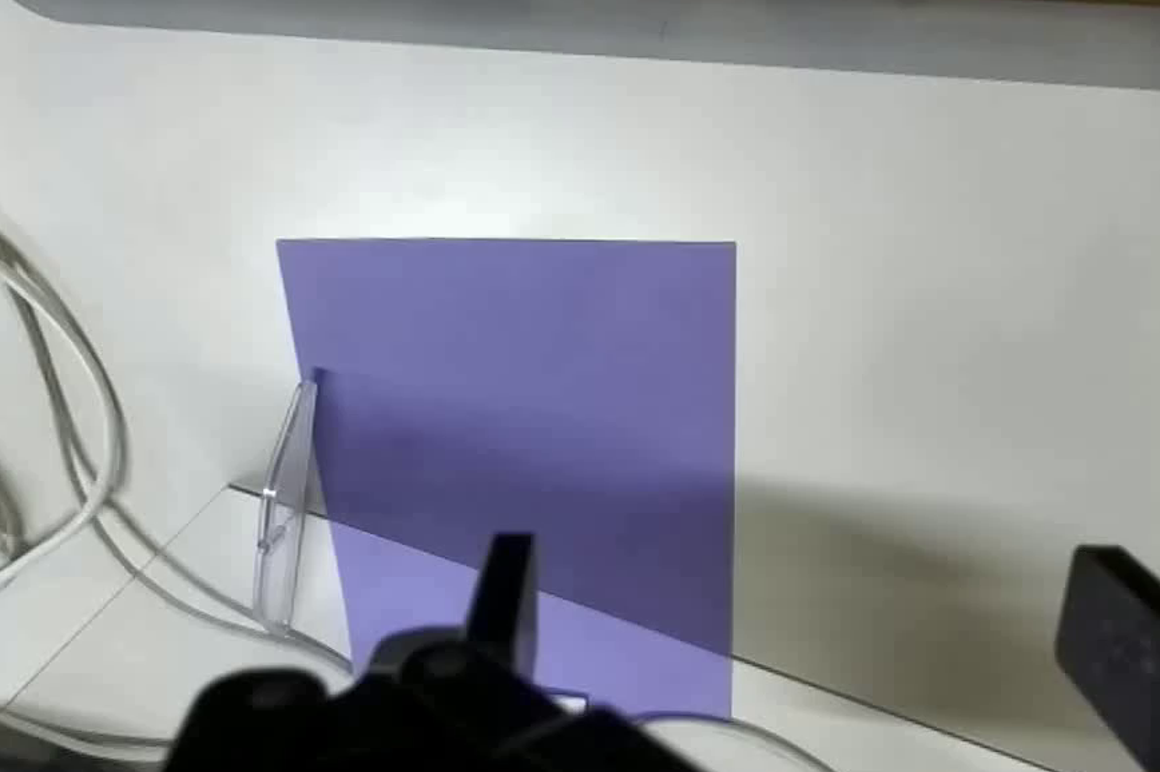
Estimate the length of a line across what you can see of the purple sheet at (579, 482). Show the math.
True size ≈ 26.0 cm
Edge pixels: (320, 482), (734, 482)
Apparent size = 734 − 320 = 414 px
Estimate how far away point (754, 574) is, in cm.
60.3
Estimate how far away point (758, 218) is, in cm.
50.8
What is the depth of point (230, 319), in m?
0.578
